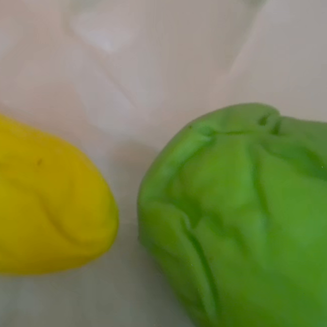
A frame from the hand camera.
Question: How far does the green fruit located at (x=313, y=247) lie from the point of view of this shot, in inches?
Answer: roughly 3.4 inches

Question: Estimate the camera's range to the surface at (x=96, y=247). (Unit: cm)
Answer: roughly 10.9 centimetres

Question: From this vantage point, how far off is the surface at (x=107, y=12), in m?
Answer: roughly 0.183 metres

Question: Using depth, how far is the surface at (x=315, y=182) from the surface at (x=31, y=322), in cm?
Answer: roughly 9.0 centimetres

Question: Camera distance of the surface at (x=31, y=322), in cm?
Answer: roughly 10.4 centimetres

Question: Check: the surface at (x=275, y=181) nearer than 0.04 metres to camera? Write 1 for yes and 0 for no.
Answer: 0

